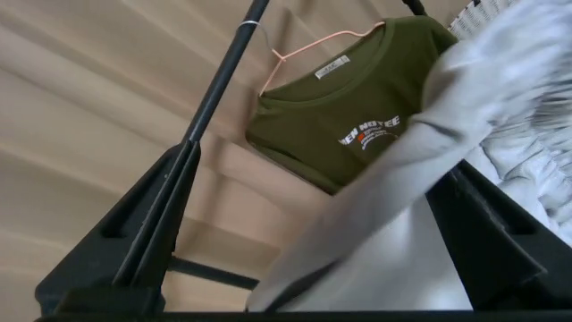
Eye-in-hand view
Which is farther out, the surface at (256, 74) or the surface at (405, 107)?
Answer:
That's the surface at (256, 74).
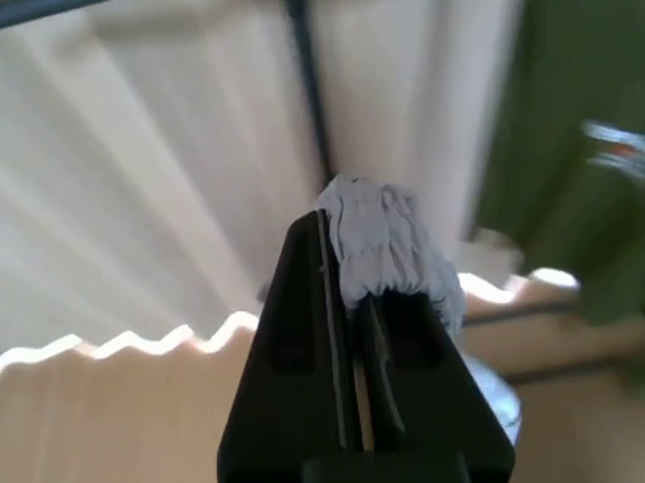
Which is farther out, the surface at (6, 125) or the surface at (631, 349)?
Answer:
That's the surface at (631, 349).
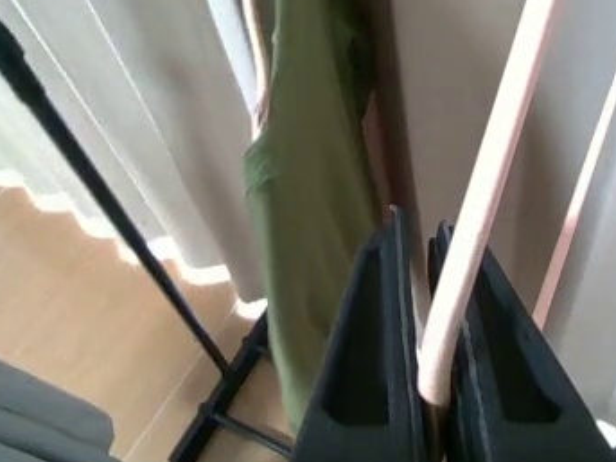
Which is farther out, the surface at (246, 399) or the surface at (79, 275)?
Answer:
That's the surface at (79, 275).
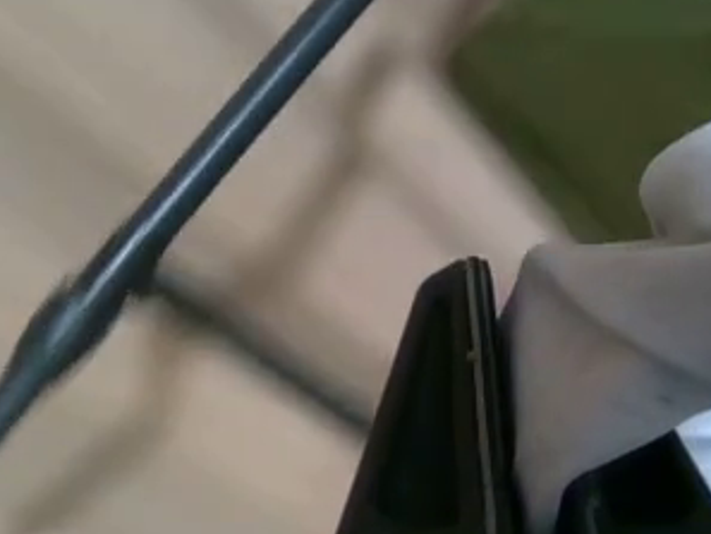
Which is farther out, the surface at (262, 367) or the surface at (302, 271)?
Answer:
That's the surface at (302, 271).
